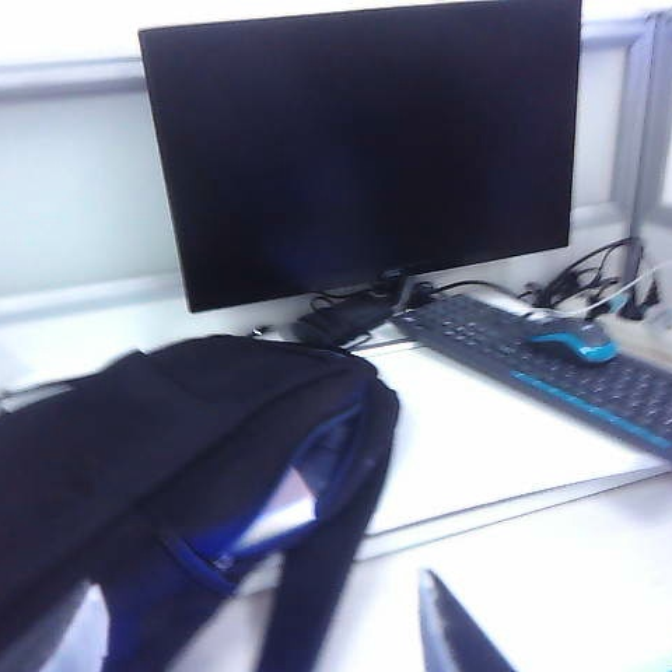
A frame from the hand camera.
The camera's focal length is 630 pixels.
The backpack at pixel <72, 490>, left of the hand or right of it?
left
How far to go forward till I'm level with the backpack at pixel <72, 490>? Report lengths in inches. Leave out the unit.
12
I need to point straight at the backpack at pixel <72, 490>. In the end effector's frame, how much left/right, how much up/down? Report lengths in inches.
left 7, down 10
